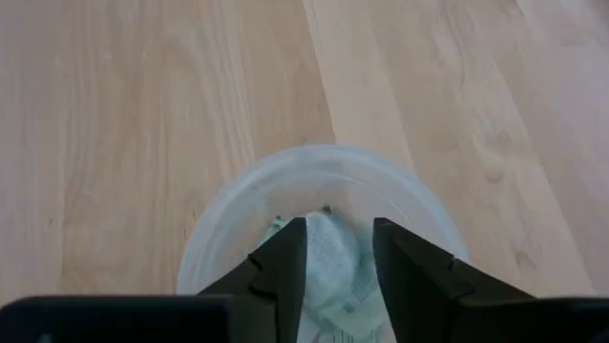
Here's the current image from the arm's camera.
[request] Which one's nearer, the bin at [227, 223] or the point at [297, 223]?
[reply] the point at [297, 223]
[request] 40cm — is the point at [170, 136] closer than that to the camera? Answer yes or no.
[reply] yes
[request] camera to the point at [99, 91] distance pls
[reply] 17.0cm
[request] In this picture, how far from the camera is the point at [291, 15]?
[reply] 21.2cm
